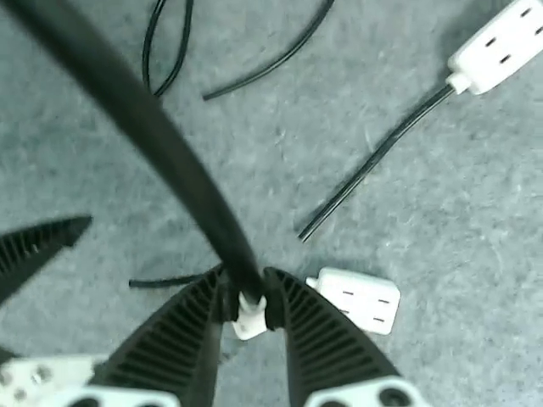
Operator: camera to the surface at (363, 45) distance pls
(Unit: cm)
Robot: About 22.7 centimetres.
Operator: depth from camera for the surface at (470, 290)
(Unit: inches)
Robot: Maybe 9.4 inches.
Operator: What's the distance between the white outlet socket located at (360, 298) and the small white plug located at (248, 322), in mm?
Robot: Best guess: 117 millimetres.
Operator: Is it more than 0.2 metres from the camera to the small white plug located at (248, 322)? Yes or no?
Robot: no
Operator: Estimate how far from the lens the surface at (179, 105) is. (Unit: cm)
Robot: Around 24.1 centimetres.
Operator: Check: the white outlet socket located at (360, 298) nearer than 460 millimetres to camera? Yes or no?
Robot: yes
